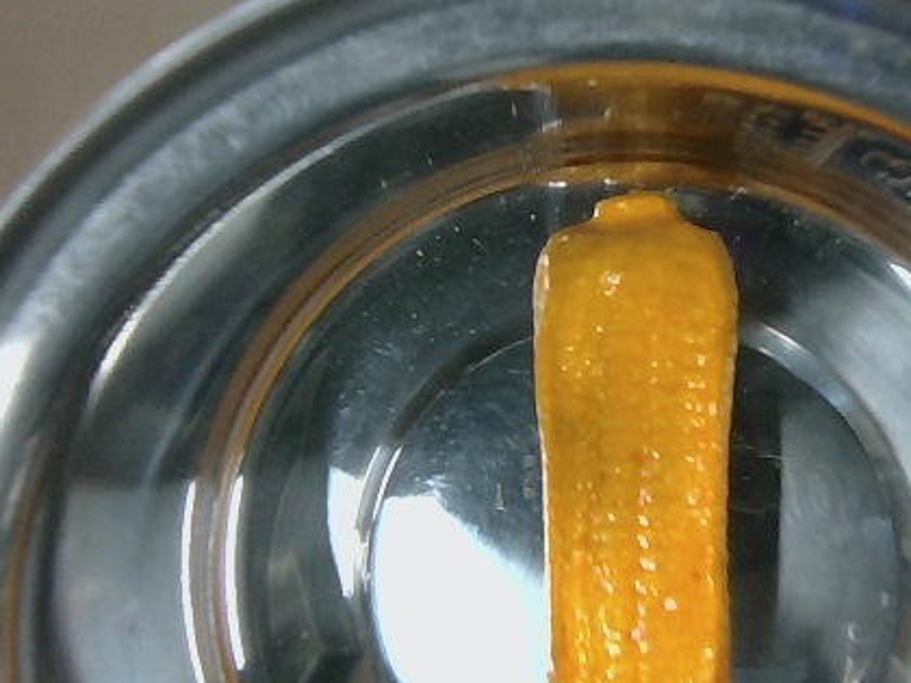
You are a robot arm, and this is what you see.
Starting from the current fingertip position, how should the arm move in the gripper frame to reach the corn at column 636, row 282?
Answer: Left 4 millimetres, up 59 millimetres, forward 51 millimetres
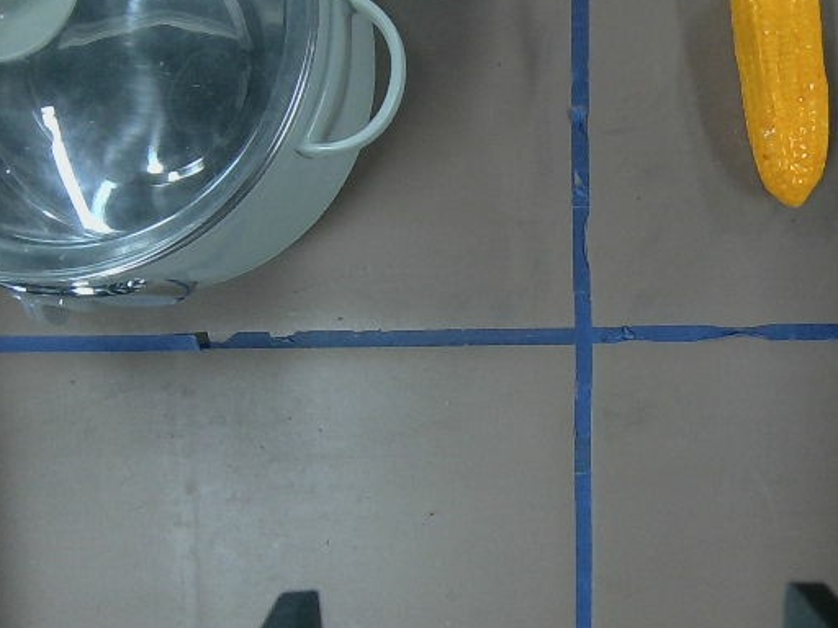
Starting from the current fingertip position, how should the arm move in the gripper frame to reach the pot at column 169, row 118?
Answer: Left 182 millimetres, up 147 millimetres, forward 252 millimetres
